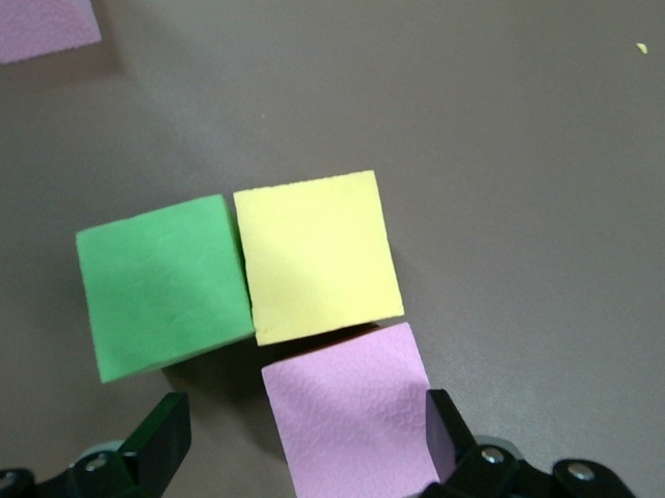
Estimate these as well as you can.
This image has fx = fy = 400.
Should someone behind the camera, looking the same way, grab the green block at (162, 270) with their left or right hand to avoid reaching across their body?
Answer: left
If the robot clears objects from right to left in the image, which does it pick first, the yellow block at (315, 238) or the green block at (162, 270)?
Answer: the yellow block
A curtain drawn across the picture starting from the left side would cover which first, the yellow block at (315, 238) or the pink block at (35, 26)?
Answer: the pink block
Would someone who claims the pink block at (35, 26) lies right of the image centre be mistaken?
Answer: yes
Which is nearer to bumping into the top border of the picture: the pink block at (35, 26) or the yellow block at (315, 238)?
Answer: the pink block
